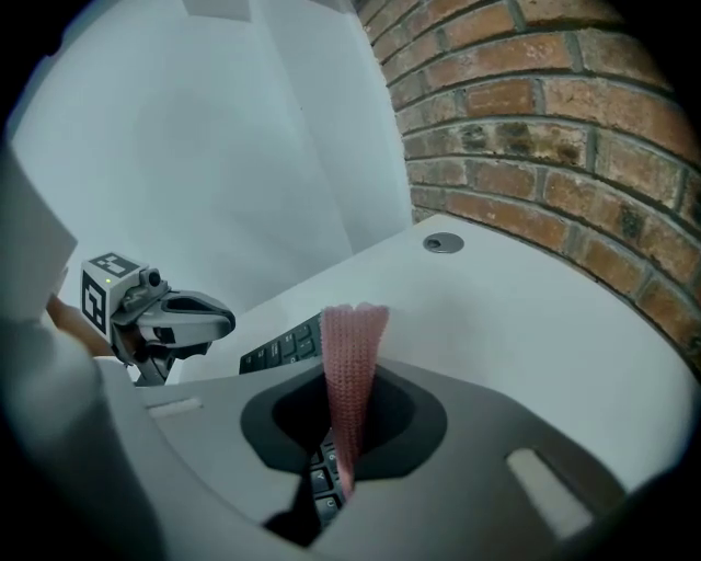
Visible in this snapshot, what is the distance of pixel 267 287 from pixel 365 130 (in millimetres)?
462

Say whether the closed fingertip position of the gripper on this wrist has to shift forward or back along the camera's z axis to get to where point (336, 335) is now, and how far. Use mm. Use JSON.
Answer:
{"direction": "back", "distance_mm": 32}

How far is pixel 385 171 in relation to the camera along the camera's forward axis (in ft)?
1.198

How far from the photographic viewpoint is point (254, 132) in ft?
0.814

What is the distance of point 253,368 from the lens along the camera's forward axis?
14.6cm

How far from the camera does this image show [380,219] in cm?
42.8

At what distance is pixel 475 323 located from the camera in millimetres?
138

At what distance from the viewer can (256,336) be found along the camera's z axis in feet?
0.710

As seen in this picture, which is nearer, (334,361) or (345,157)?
(334,361)

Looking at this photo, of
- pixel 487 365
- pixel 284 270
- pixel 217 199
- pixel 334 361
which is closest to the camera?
pixel 334 361

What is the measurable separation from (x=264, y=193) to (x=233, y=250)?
6.28 inches

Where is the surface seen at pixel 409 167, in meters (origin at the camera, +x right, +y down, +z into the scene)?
(0.142, -0.258, 0.347)

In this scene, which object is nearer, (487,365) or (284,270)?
(487,365)

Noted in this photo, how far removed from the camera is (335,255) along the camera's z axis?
44.4cm

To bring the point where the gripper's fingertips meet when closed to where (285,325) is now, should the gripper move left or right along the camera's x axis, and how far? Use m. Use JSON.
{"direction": "left", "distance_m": 0.084}

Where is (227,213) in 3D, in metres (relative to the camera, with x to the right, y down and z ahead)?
(-0.280, -0.139, 0.315)

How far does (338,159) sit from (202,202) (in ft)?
1.081

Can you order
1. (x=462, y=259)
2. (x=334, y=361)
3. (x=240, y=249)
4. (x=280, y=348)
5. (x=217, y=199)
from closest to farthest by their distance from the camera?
(x=334, y=361)
(x=280, y=348)
(x=462, y=259)
(x=217, y=199)
(x=240, y=249)

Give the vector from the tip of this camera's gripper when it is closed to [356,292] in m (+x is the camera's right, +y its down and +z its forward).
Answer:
(0.016, -0.028, 0.122)

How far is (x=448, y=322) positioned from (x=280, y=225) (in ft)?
1.235

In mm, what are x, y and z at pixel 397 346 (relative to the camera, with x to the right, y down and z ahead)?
(46, 71, 151)

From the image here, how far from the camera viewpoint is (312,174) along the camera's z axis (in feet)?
1.076

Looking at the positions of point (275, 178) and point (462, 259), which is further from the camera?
point (275, 178)

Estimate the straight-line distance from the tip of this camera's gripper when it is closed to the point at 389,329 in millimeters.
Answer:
79

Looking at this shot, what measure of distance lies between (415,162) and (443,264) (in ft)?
0.864

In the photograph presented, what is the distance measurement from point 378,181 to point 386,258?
22.7cm

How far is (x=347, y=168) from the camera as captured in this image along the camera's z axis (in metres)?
0.340
